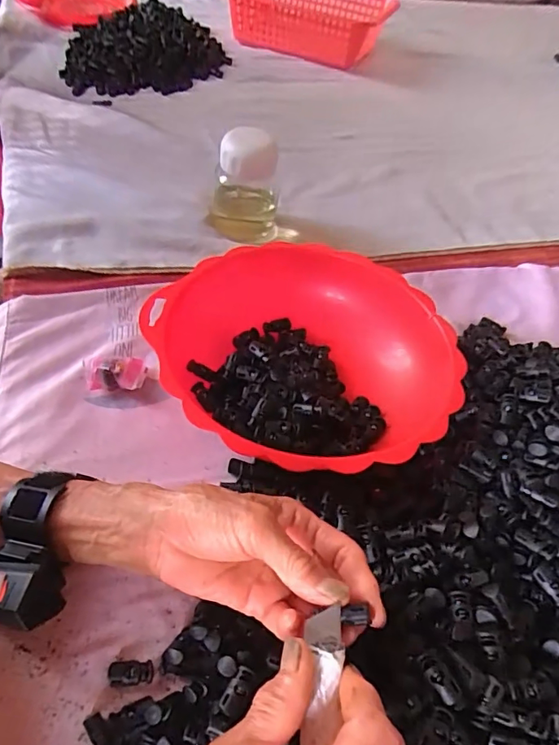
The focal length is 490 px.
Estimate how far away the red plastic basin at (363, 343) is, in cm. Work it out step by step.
Edges: (158, 360), (465, 360)
Real size ~ 26.6 cm
Size in the image = 465 - 158 = 307 px
Depth = focal length * real size / size in the image = 490 * 26.6 / 307 = 42.5 cm
